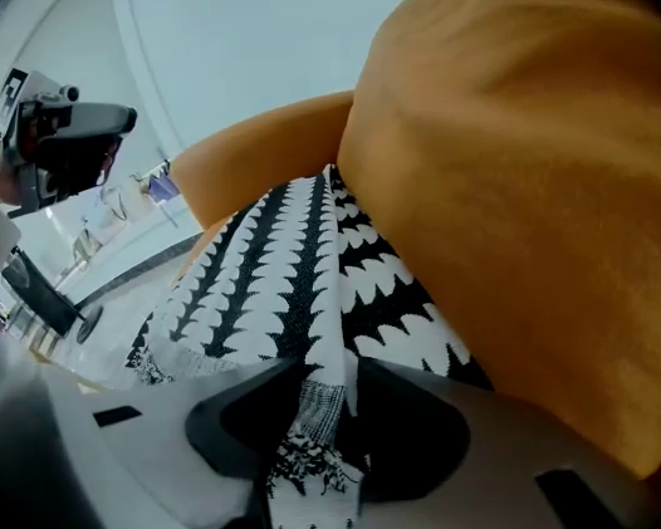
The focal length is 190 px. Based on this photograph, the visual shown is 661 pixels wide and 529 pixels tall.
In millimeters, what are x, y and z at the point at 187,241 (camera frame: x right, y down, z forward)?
(-1047, -163, 1190)

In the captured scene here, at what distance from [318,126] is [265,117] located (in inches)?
4.51

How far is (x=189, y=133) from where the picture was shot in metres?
0.764

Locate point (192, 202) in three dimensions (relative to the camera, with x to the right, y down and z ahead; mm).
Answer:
(-334, -149, 387)

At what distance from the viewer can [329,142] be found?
35.2cm

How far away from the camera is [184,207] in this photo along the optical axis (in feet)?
3.367

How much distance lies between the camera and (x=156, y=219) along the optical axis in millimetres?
1013

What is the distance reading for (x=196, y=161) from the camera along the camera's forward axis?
1.098 ft

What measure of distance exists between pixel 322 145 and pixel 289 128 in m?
0.075

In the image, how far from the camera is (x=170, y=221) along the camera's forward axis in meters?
1.056

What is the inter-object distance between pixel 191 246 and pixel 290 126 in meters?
1.320

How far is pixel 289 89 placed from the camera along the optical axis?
0.746m

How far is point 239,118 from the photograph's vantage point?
0.791 m

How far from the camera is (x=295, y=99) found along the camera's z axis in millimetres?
786

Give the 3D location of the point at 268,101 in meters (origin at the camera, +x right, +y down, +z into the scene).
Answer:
(-0.320, -0.844, 0.765)
